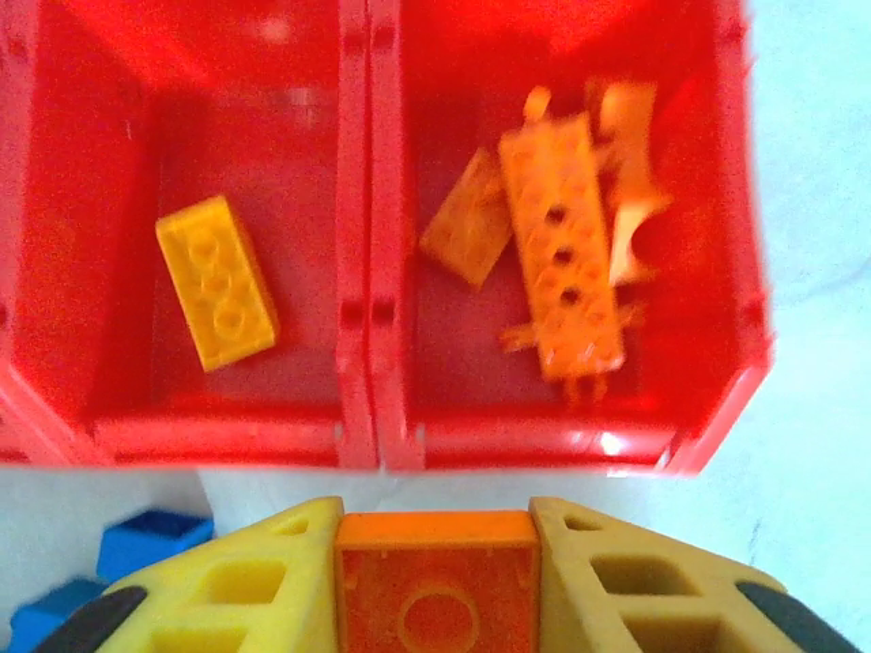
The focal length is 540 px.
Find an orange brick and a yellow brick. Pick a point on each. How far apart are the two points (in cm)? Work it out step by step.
Orange brick: pixel (436, 585), depth ≈ 7.6 cm
Yellow brick: pixel (218, 282), depth ≈ 22.2 cm
Difference in the image plane ≈ 10.5 cm
Depth difference = 22.2 − 7.6 = 14.6 cm
Distance = √(difference in the image plane² + depth difference²) = √(10.5² + 14.6²) = 18.0 cm
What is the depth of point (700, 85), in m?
0.18
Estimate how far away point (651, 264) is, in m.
0.20
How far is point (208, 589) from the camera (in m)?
0.07
